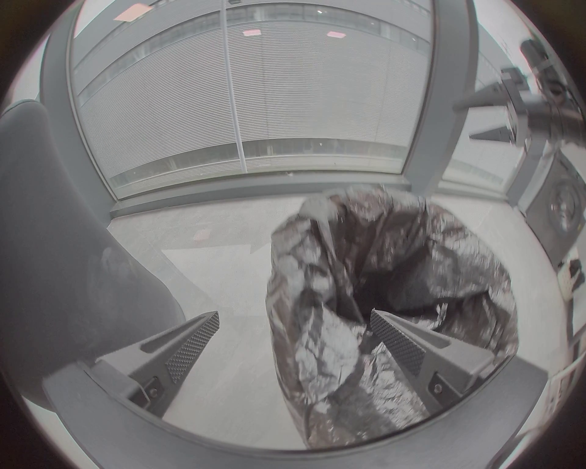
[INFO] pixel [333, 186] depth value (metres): 0.544
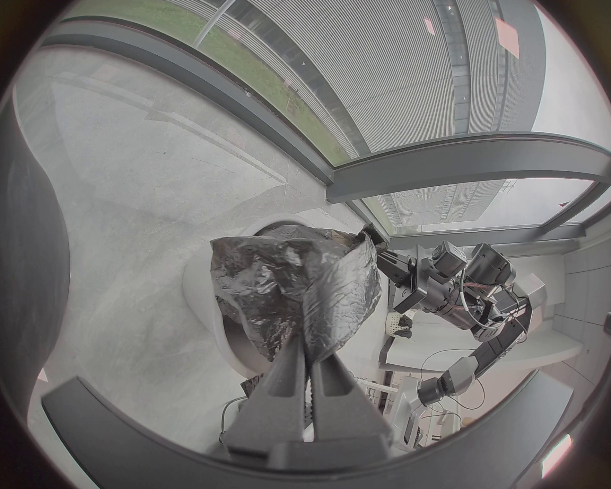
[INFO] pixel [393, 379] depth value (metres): 1.933
